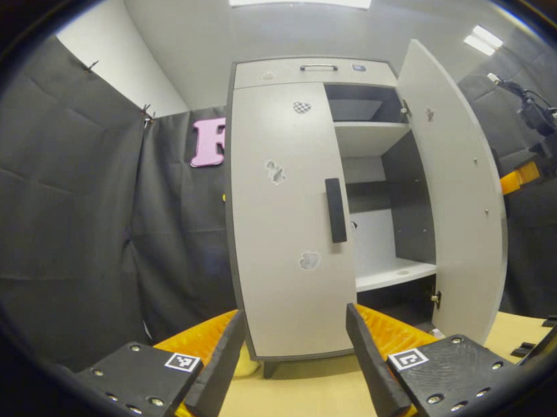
1. Any idea how far the surface at <143, 329> is from the surface at <148, 264>? A rough figure will do.
approx 42 centimetres
2. the depth at the surface at <148, 264>? A rough figure will do.
That's 98 centimetres.
3. What depth does the camera see the surface at <408, 336> at? A rough figure will do.
That's 8 centimetres.
4. For the surface at <143, 329> and the surface at <132, 113>, which is farther from the camera?
The surface at <132, 113> is more distant.
5. Which one is less deep in the scene, the surface at <132, 236> or the surface at <214, 151>?
The surface at <132, 236> is in front.
6. Estimate how far the surface at <224, 283> lies from the surface at <214, 151> in the physical scene. A rough figure will do.
roughly 84 centimetres
7. Q: distance between the surface at <132, 113> and the surface at <132, 236>? A rough figure will do.
Approximately 86 centimetres.
